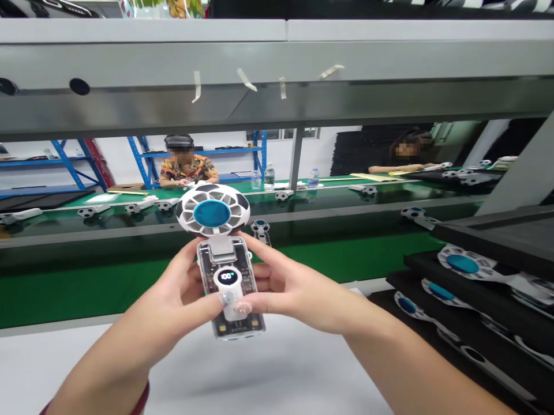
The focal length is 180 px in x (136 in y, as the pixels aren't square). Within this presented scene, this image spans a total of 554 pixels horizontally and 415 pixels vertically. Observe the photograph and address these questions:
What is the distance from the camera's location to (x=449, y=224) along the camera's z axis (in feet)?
0.87

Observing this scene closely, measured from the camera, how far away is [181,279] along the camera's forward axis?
0.441ft

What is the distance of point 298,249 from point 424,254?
291 mm

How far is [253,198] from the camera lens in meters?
1.36

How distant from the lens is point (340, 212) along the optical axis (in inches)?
34.15

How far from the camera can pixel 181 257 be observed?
145 millimetres

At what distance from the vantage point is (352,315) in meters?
0.15

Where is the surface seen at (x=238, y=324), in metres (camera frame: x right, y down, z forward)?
(-0.033, 0.135, 0.152)

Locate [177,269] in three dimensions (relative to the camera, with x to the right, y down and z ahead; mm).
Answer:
(-83, 69, 137)

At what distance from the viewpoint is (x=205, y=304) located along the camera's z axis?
0.12m

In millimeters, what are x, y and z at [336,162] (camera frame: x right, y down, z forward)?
(1206, -1277, 4272)

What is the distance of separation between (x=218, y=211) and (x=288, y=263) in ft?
0.30

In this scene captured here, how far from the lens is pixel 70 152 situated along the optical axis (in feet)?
8.12

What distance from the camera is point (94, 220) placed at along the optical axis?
0.72 m
